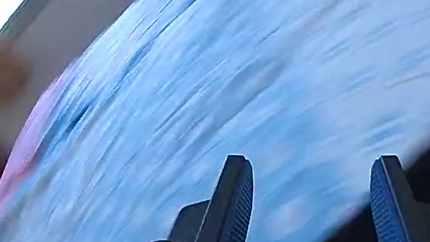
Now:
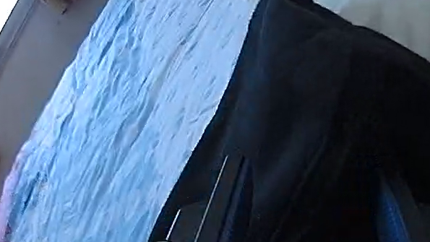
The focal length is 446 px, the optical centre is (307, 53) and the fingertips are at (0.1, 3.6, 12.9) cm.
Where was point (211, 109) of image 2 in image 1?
[429, 76]
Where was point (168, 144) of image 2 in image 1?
[338, 103]
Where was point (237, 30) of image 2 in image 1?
out of view
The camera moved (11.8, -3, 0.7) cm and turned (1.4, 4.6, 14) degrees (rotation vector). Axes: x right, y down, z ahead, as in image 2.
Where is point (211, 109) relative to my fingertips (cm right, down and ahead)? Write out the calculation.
Same point in image 1: (429, 76)
Lens distortion: small
Without the rotation = (429, 76) rotated by (-1.4, -4.6, -14) degrees = (395, 61)
Disparity in x = 395 − 211 = 184 px
Pixels from centre = 395 − 307 = 88 px
Depth = (focal length × move right − pixels from centre × move ahead) / disparity = (446 × 11.8 − 88 × 0.7) / 184 = (5262.8 − 61.6) / 184 = 5201.2 / 184 = 28.3 cm
Right of the camera = (x − centre x) × depth / focal length = (211 − 307) × 28.3 / 446 = -6.1 cm
Down from the camera = (y − centre y) × depth / focal length = (109 − 53) × 28.3 / 446 = 3.6 cm
Offset = (right, down, depth) − fingertips = (-6.1, 3.6, 28.3) − (0.1, 3.6, 12.9) = (-6.2, 0.0, 15.4) cm
Between the fingers? no
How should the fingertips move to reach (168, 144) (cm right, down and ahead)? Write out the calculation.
Same point in image 1: (338, 103)
Lens distortion: small
Without the rotation = (338, 103) rotated by (-1.4, -4.6, -14) degrees = (315, 109)
Disparity in x = 315 − 168 = 147 px
Pixels from centre = 315 − 307 = 8 px
Depth = (focal length × move right − pixels from centre × move ahead) / disparity = (446 × 11.8 − 8 × 0.7) / 147 = (5262.8 − 5.6) / 147 = 5257.2 / 147 = 35.8 cm
Right of the camera ≈ -11.7 cm
Down from the camera ≈ 7.6 cm
Offset = (right, down, depth) − fingertips = (-11.7, 7.6, 35.8) − (0.1, 3.6, 12.9) = (-11.8, 4.0, 22.9) cm
Between the fingers? no
